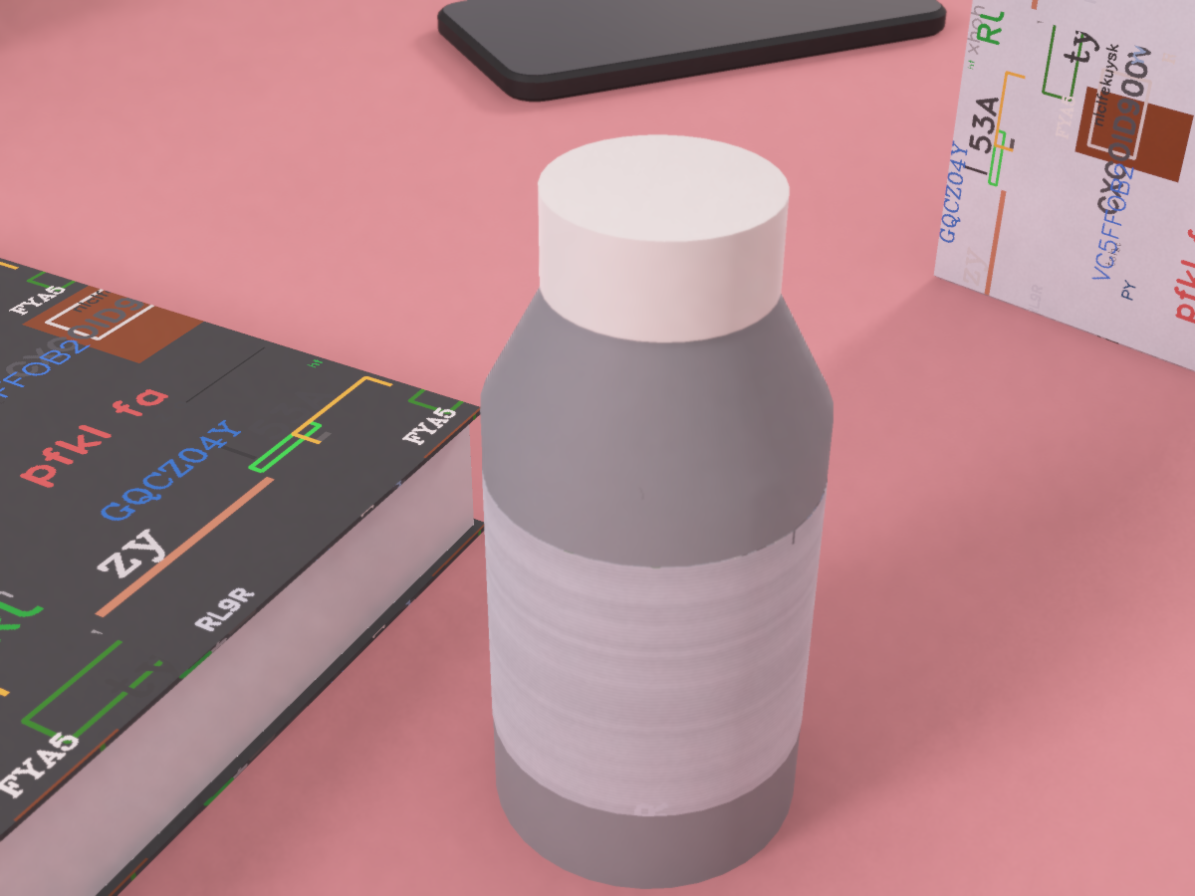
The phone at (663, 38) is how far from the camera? 490 millimeters
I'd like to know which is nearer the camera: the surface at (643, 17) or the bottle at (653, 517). The bottle at (653, 517)
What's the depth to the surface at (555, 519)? 192 millimeters
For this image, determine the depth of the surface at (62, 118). 455 millimeters
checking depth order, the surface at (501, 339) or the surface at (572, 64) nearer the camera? The surface at (501, 339)
